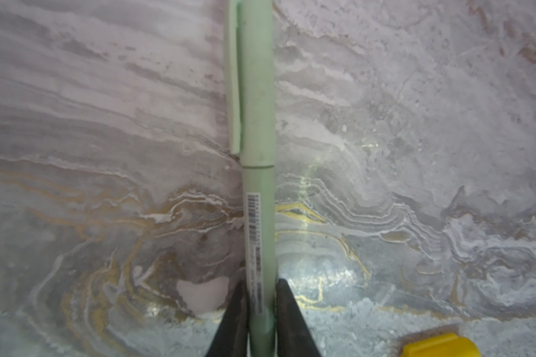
<question>What's the distance from my viewpoint to the sage-green pen near x=257, y=198, in meters? Leave out the unit.</question>
<answer>0.078</answer>
<question>What's the distance from my viewpoint to the yellow cap near x=446, y=350, in meters? Leave out the unit.</question>
<answer>0.116</answer>
<question>Is the yellow cap near x=446, y=350 sitting left or right of the fingertips?</question>
<answer>right</answer>
<question>Gripper needs to face the sage-green pen near x=257, y=198. What's the shift across and up/down, in meters?</question>
<answer>left: 0.001; up: 0.043</answer>
<question>by how far is the yellow cap near x=446, y=350 above or below the gripper axis in the wrist cam image
Measure in meters.</question>
<answer>down: 0.046</answer>
